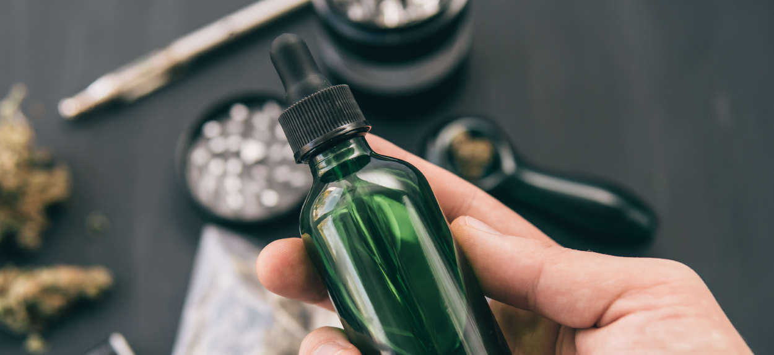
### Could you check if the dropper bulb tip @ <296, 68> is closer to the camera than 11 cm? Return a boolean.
false

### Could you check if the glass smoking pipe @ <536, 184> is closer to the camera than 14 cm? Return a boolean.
false

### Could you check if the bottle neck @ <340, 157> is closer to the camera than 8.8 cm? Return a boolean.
false

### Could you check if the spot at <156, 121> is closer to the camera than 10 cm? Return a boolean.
false

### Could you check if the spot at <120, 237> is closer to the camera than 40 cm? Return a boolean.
true

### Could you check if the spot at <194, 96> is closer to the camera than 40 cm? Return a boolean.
true

